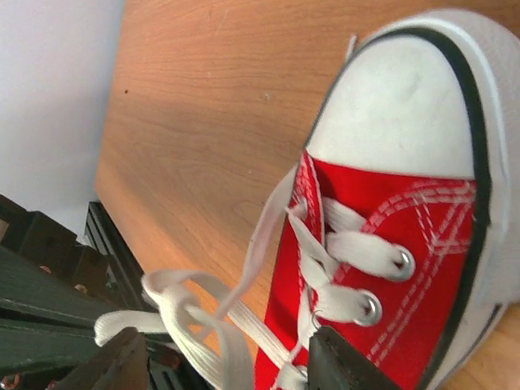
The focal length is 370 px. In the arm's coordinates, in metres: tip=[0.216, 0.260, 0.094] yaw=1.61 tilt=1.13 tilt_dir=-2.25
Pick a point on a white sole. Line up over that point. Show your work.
White sole: at (489, 48)
Spot straight below the gripper: (419, 327)
Gap right in the image ≈ 0.050 m
Gap up in the image ≈ 0.074 m
Image right, in the arm's axes = (cos(yaw), sin(yaw)) = (cos(1.61), sin(1.61)) = (-0.039, 0.999)
Image up, in the arm's axes = (-sin(yaw), cos(yaw)) = (-0.999, -0.039)
Move = gap right * image right + gap up * image up = 0.050 * (-0.039, 0.999) + 0.074 * (-0.999, -0.039) = (-0.076, 0.047) m
New position = tip + move = (0.216, 0.260) + (-0.076, 0.047) = (0.140, 0.307) m
Distance to move = sqrt((-0.076)^2 + 0.047^2) = 0.089 m
Lined up already (within 0.02 m)? 0.089 >= 0.02, so no
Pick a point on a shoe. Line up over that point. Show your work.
Shoe: at (399, 247)
Spot straight below the gripper: (419, 327)
Gap right in the image ≈ 0.025 m, ignoring height (the point only appears left of the landing spot because of the viewpoint)
Gap up in the image ≈ 0.026 m
Image right, in the arm's axes = (cos(yaw), sin(yaw)) = (cos(1.61), sin(1.61)) = (-0.039, 0.999)
Image up, in the arm's axes = (-sin(yaw), cos(yaw)) = (-0.999, -0.039)
Move = gap right * image right + gap up * image up = 0.025 * (-0.039, 0.999) + 0.026 * (-0.999, -0.039) = (-0.027, 0.024) m
New position = tip + move = (0.216, 0.260) + (-0.027, 0.024) = (0.189, 0.284) m
Distance to move = sqrt((-0.027)^2 + 0.024^2) = 0.036 m
Lined up already (within 0.02 m)? 0.036 >= 0.02, so no
